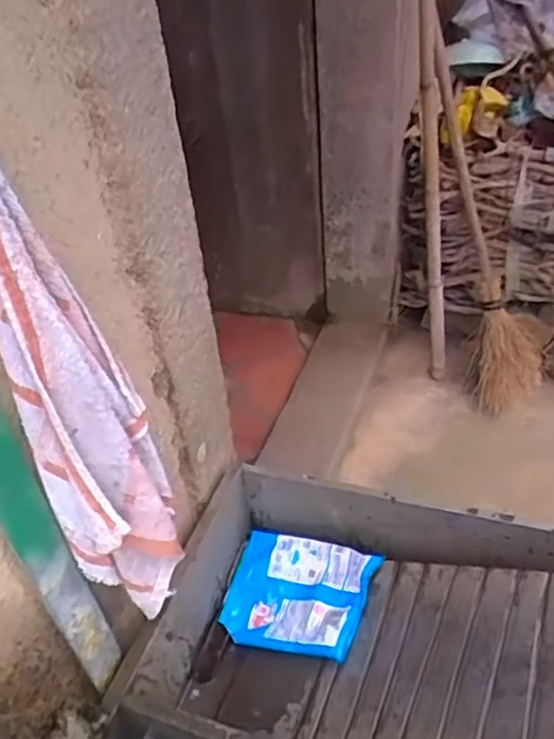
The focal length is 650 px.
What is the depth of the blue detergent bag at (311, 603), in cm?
92.6
